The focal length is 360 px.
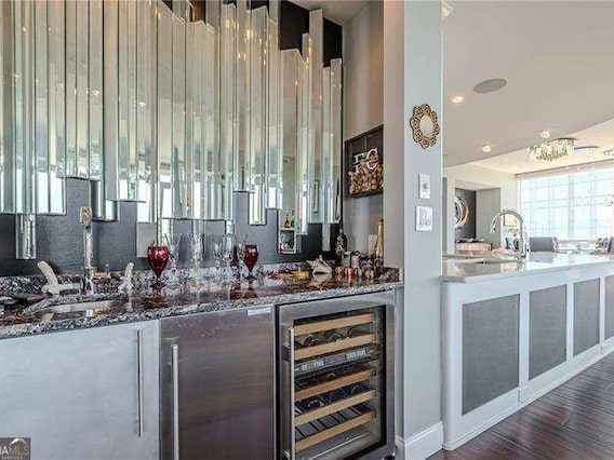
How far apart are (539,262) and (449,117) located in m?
2.18

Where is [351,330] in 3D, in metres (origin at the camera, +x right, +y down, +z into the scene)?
(0.24, 0.54, 1.90)

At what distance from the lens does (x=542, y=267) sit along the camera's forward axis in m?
2.51

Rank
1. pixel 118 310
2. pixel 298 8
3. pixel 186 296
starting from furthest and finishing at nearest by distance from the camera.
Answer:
pixel 298 8, pixel 186 296, pixel 118 310

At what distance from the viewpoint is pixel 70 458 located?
3.58ft

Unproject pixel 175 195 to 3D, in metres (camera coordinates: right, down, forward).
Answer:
(-0.68, -0.18, 1.85)

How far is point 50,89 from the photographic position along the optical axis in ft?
5.02

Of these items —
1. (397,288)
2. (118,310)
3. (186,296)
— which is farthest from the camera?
(397,288)

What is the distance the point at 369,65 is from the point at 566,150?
4895mm

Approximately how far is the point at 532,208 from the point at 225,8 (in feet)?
35.0

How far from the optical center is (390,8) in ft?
6.28

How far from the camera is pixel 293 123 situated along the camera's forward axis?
2.28 metres

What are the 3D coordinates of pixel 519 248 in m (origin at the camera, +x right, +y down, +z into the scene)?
(2.11, 0.19, 3.52)

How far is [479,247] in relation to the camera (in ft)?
28.9

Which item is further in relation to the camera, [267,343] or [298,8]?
[298,8]

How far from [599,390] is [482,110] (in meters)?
2.96

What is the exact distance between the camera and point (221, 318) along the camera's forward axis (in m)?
1.35

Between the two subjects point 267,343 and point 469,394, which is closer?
point 267,343

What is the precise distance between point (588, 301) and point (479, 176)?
22.2ft

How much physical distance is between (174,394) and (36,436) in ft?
1.27

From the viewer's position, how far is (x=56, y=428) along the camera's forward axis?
107 centimetres

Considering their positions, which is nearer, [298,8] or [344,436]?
[344,436]

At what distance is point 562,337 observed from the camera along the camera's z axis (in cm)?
276
